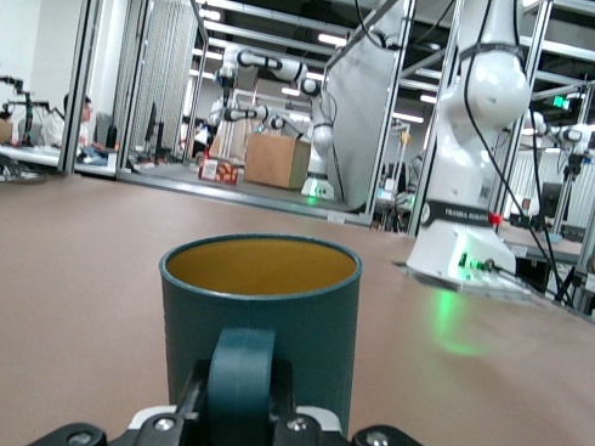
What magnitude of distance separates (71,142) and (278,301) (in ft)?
4.961

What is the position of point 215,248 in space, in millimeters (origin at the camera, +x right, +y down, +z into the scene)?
(-35, 11, 201)

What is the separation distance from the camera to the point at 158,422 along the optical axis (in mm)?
117

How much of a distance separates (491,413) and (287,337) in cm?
30.1

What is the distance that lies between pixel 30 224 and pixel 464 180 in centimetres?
74.4

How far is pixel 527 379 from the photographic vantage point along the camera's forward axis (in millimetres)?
472

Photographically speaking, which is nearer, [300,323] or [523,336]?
[300,323]

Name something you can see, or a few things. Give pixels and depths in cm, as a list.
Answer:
- cup [261, 300]: 14.3 cm

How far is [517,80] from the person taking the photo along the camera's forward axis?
2.611ft

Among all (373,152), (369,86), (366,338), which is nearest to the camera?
(366,338)

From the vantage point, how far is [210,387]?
0.127 m

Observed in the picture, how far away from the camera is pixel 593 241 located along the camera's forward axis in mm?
1697

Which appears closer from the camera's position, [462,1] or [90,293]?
[90,293]

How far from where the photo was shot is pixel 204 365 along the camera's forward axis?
153 millimetres

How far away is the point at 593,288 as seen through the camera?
1609mm

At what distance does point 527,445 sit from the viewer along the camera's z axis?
0.340 m

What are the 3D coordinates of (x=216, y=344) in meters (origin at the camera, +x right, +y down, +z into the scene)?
(-0.025, 0.038, 0.146)

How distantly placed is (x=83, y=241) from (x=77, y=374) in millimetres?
413
